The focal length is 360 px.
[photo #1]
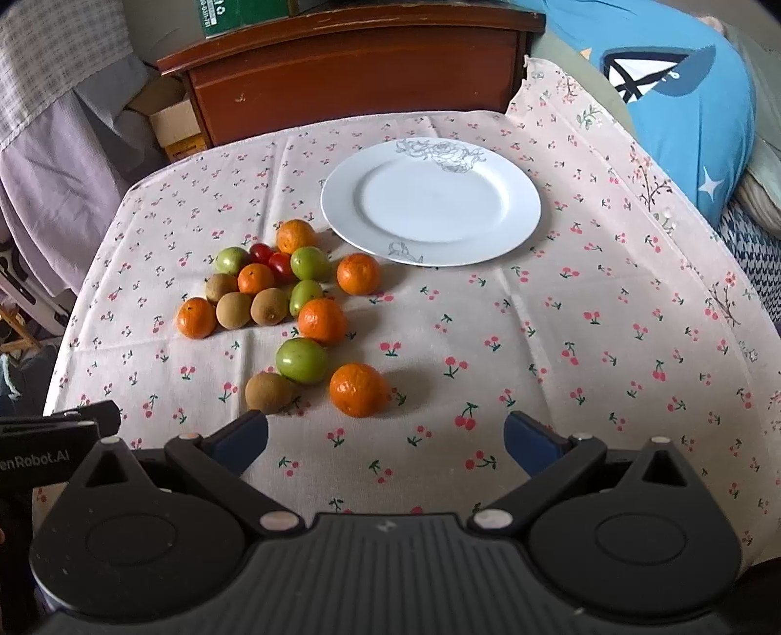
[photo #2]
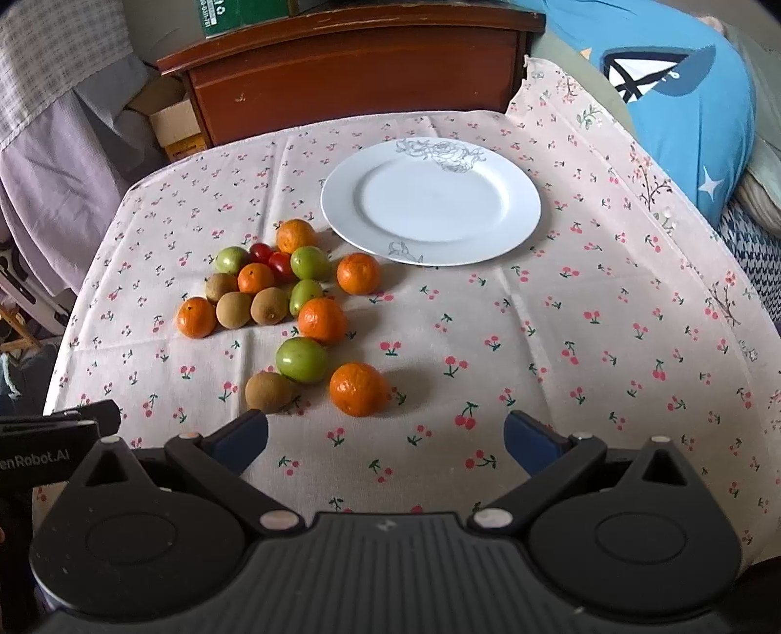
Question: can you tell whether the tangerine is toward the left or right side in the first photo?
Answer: left

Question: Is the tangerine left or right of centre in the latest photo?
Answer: left

